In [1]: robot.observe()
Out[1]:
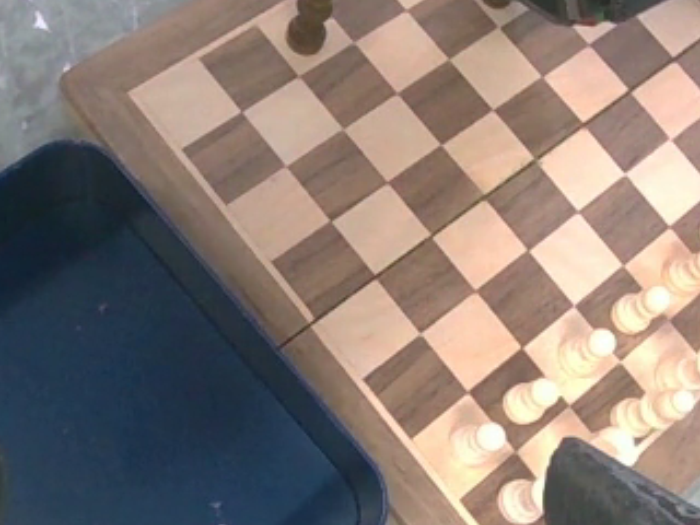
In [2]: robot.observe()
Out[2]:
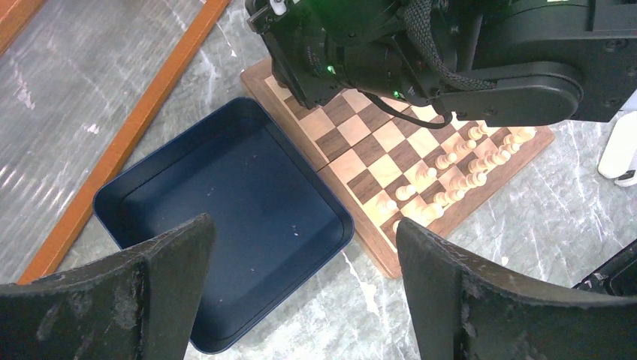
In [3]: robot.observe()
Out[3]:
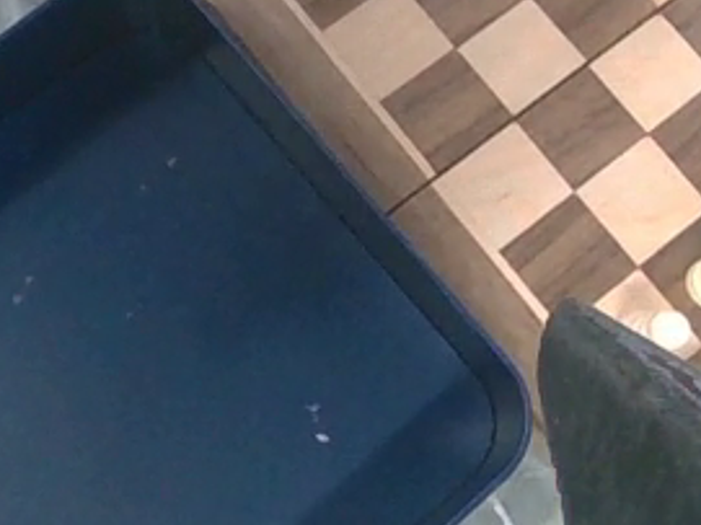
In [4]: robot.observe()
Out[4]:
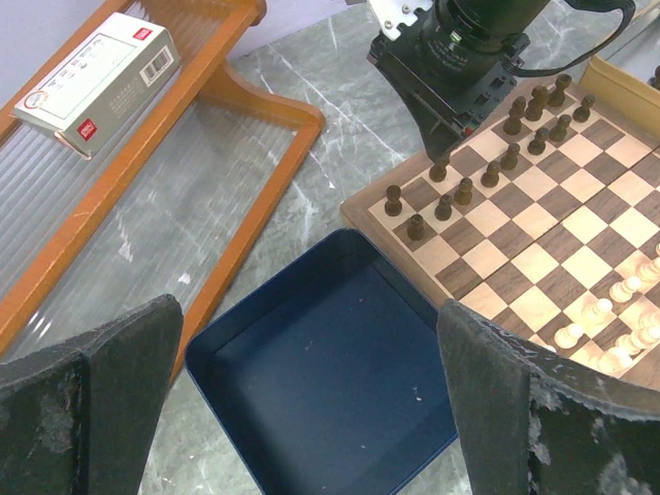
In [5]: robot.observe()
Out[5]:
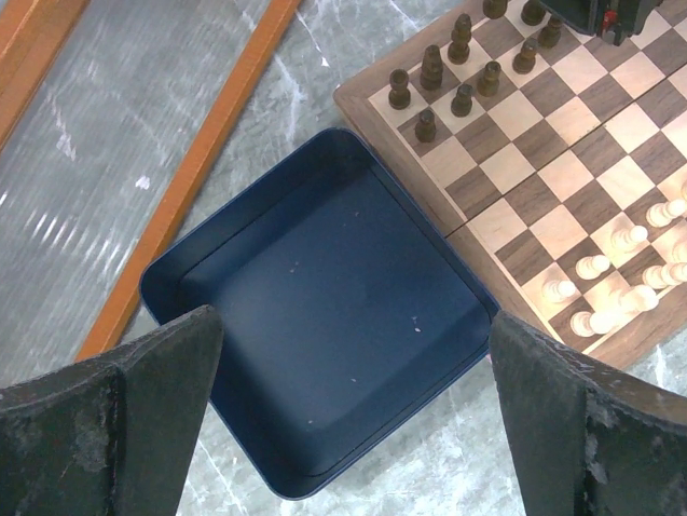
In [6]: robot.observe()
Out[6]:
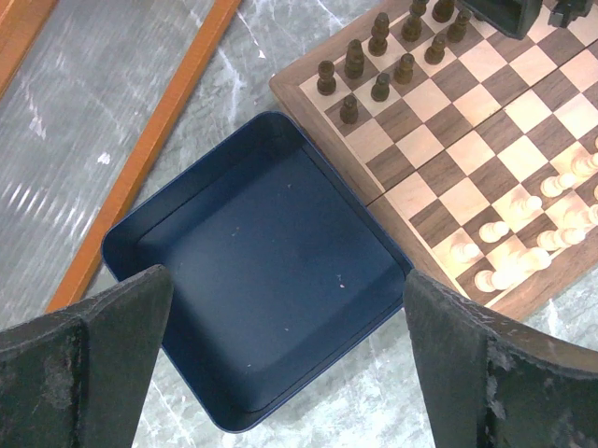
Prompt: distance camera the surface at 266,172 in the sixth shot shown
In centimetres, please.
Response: 36.8 cm.

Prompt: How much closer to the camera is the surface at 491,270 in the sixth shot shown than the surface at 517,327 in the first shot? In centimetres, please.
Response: 7.1 cm.

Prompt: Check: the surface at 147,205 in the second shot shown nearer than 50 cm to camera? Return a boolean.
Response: True

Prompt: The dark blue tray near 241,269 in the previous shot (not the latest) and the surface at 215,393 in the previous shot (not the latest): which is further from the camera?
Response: The dark blue tray near 241,269 in the previous shot (not the latest).

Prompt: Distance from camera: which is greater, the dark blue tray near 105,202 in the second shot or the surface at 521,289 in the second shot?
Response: The dark blue tray near 105,202 in the second shot.

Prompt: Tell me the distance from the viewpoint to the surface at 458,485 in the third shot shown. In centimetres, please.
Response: 35.1 cm.

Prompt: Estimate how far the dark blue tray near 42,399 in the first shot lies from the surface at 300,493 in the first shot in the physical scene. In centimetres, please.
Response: 10.8 cm.

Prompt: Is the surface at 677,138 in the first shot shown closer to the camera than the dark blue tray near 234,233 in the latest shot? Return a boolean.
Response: False

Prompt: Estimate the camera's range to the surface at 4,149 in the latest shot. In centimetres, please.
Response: 39.2 cm.

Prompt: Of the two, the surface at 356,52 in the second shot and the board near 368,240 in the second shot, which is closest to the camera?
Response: The surface at 356,52 in the second shot.

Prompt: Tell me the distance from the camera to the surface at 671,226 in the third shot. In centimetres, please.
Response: 35.2 cm.

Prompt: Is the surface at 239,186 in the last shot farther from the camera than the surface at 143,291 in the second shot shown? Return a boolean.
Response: True

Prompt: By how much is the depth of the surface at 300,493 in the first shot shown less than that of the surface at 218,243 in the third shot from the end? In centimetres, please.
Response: 9.5 cm.

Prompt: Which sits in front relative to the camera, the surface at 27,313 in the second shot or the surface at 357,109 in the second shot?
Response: The surface at 27,313 in the second shot.

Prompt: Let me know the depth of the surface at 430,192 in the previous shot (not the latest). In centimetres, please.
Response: 33.7 cm.

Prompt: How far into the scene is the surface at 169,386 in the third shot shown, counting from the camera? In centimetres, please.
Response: 35.2 cm.

